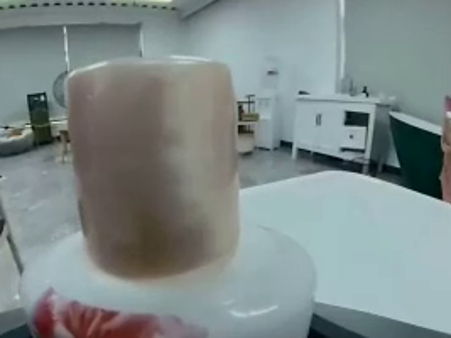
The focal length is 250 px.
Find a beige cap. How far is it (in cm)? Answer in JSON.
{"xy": [149, 122], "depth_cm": 6.1}
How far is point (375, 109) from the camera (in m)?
2.053
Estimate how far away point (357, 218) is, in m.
0.488
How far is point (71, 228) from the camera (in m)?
1.532
